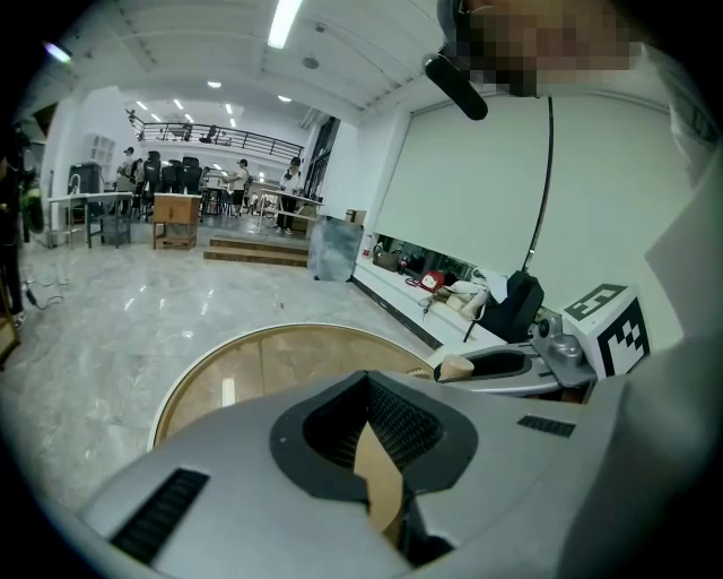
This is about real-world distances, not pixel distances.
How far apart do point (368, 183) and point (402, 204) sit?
635mm

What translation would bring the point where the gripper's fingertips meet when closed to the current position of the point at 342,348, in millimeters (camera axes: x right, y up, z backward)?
(-63, -121, -357)

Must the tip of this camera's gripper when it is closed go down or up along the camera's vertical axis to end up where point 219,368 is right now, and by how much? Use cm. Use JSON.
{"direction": "down", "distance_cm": 10.8}

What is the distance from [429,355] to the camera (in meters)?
1.207

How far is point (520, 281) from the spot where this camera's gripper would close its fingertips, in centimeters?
114.5

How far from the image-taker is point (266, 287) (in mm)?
1498

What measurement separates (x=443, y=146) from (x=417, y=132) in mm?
537

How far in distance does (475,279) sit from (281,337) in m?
1.235

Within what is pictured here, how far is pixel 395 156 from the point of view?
1.873 meters

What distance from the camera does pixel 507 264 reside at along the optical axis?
3.415 feet

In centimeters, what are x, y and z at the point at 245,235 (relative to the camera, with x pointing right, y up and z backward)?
(-178.8, 79.8, -226.1)

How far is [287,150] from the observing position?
16.101 ft

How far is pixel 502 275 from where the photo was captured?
95.8cm

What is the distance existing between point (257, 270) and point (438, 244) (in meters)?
1.977

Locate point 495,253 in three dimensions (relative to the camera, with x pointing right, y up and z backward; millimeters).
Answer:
(1026, 262, -1110)

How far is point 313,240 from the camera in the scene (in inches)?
87.39

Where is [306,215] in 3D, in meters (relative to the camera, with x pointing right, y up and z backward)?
(-1.158, 1.508, -3.302)

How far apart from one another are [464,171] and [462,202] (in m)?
0.322

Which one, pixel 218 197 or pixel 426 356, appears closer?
pixel 426 356

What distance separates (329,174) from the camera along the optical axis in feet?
10.493

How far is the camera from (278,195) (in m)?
2.524

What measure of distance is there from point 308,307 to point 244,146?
6834 millimetres

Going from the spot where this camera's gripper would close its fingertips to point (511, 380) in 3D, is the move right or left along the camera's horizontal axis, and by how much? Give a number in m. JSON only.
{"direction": "right", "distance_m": 0.103}

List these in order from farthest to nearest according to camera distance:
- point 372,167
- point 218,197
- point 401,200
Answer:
point 218,197 → point 372,167 → point 401,200

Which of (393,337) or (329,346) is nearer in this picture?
(329,346)

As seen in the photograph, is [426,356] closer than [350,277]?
Yes

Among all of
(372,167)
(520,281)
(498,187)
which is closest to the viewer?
(520,281)
